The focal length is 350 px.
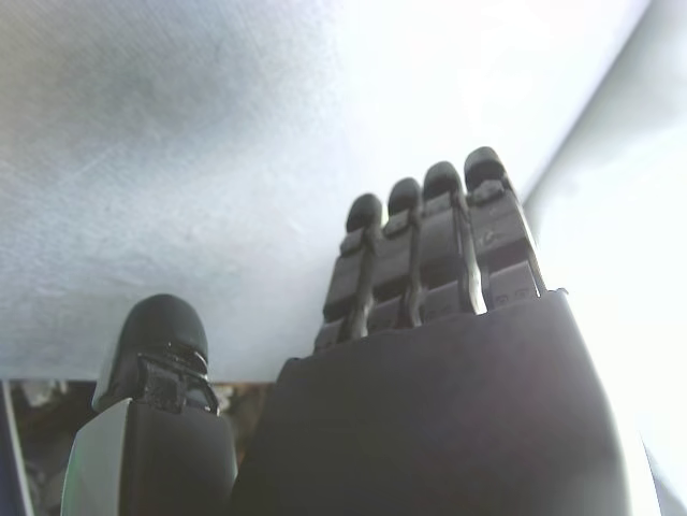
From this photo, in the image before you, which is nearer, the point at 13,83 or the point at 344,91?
the point at 13,83

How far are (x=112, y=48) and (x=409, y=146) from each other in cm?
21.7

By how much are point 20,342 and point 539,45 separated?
465 millimetres

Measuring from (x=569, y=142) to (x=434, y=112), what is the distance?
285 mm

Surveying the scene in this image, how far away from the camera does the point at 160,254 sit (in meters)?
0.26

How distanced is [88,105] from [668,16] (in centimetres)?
46.3

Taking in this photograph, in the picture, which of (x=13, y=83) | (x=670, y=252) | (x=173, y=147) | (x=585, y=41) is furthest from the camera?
(x=670, y=252)

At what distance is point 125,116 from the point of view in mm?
172

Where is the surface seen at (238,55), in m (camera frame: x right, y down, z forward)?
(-0.064, -0.109, 0.174)

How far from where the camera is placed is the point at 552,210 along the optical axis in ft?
1.81

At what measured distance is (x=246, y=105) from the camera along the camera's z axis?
19.9 cm

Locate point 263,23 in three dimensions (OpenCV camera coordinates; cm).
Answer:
(-5.0, -12.0, 16.8)

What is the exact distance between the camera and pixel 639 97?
0.37m

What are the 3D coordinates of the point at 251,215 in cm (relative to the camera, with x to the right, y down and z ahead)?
(-9.1, -4.6, 27.7)

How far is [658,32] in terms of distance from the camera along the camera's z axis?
0.33 metres

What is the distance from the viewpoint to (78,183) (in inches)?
7.38

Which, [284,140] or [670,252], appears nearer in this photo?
[284,140]

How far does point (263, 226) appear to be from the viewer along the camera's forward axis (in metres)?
0.29

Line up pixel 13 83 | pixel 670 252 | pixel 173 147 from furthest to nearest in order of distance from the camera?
pixel 670 252 > pixel 173 147 > pixel 13 83

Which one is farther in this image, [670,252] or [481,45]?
[670,252]

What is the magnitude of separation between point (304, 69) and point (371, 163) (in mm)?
110

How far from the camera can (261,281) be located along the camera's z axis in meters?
0.37

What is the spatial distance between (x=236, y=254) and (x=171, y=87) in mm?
156
